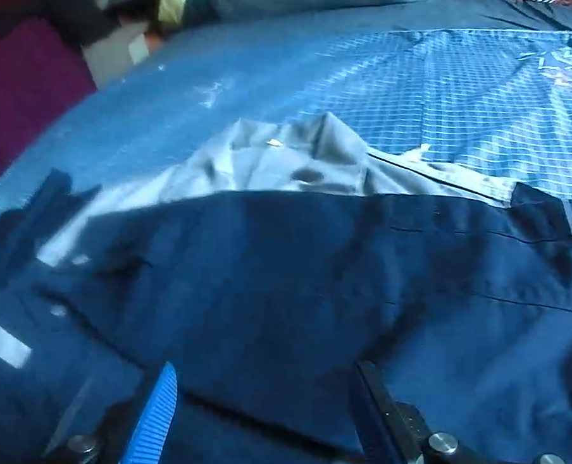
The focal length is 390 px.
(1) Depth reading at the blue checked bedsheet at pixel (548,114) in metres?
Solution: roughly 0.378m
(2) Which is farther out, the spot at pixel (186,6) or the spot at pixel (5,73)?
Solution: the spot at pixel (186,6)
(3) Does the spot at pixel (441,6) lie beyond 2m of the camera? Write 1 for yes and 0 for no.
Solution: 0
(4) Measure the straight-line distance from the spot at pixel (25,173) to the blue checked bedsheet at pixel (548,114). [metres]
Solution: roughly 0.827m
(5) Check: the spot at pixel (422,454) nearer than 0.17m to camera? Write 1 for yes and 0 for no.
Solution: 1
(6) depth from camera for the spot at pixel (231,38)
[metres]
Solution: roughly 0.949m
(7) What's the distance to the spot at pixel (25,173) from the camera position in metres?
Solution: roughly 0.612m
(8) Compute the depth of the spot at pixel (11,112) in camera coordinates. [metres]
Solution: roughly 0.952m
